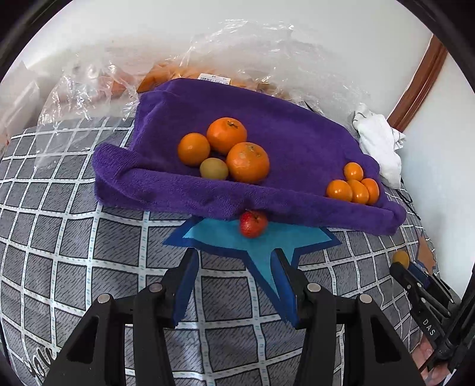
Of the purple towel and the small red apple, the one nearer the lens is the small red apple.
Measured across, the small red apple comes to 1 inch.
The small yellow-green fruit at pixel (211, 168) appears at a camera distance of 6 inches.
